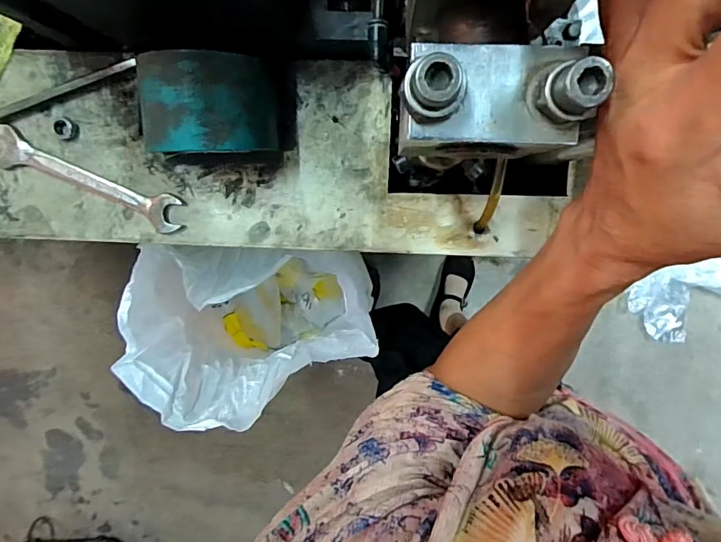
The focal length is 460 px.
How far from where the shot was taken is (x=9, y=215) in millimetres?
417

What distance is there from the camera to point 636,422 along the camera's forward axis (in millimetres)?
1453

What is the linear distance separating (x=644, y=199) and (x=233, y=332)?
95.5 centimetres

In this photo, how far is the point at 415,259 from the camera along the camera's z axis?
1331 mm

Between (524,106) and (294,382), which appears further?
(294,382)

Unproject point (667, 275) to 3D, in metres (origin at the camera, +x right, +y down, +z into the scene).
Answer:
(0.850, 0.013, 1.279)

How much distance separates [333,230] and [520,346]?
195 millimetres

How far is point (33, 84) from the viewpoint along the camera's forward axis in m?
0.392

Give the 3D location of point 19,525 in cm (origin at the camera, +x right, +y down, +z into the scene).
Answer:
(-127.2, 94.8, 171.8)

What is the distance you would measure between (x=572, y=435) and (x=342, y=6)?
0.338 metres

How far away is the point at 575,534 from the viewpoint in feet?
0.736

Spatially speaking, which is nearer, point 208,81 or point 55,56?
point 208,81

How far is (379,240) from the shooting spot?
0.410 metres

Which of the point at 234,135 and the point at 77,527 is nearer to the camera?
the point at 234,135

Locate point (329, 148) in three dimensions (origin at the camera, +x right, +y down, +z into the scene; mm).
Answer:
(-27, -107, 406)

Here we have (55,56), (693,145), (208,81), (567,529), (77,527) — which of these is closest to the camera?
(693,145)

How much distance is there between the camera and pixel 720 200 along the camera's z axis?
152 millimetres

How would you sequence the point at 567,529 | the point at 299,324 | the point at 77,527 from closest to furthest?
1. the point at 567,529
2. the point at 299,324
3. the point at 77,527

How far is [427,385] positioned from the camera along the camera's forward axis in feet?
1.126

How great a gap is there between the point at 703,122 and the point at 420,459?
222mm

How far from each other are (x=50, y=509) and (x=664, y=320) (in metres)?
2.151

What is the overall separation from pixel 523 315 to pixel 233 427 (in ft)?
1.503

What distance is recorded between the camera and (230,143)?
331 millimetres
